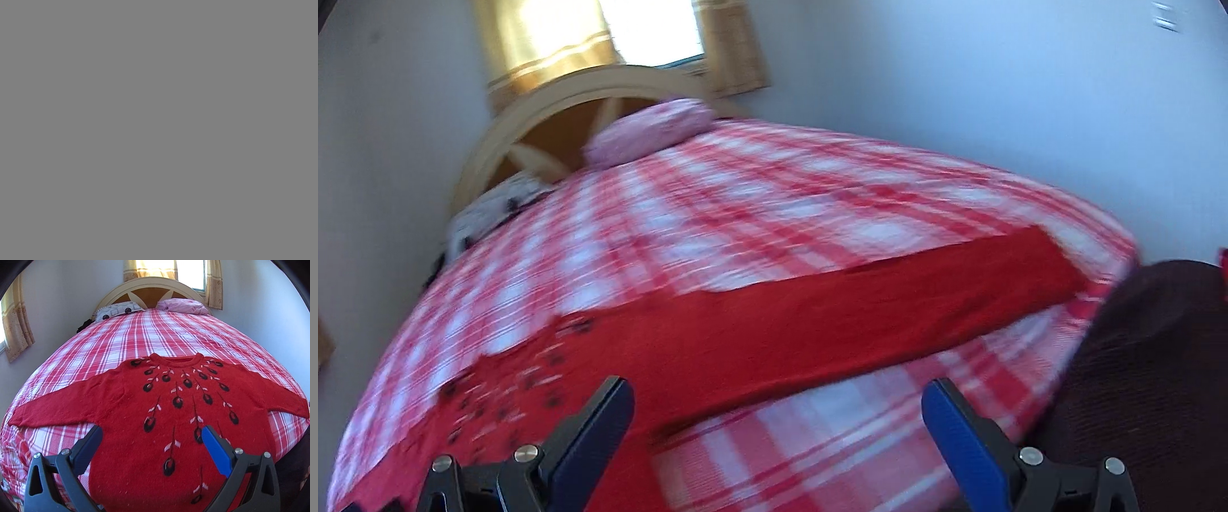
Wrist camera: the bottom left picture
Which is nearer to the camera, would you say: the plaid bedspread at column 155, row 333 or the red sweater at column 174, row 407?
The red sweater.

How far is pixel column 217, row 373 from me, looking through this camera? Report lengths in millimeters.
285 millimeters.

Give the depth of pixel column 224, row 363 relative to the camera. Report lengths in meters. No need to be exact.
0.32 meters.

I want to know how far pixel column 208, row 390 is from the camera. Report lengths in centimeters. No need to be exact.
25 centimeters.

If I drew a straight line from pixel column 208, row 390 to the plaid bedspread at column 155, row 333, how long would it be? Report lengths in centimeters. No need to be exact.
43 centimeters.

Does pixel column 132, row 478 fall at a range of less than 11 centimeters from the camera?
No.

